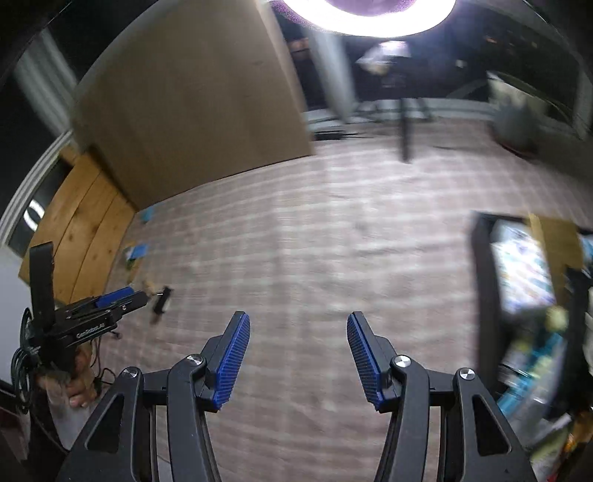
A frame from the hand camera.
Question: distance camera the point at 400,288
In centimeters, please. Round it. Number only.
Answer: 24

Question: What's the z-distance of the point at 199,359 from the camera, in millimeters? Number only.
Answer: 73

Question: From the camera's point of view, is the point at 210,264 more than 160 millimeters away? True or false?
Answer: True.

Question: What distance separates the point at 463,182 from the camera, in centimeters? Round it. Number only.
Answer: 28

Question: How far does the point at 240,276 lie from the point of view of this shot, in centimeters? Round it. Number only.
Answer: 32

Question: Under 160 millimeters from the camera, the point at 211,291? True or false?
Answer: False.

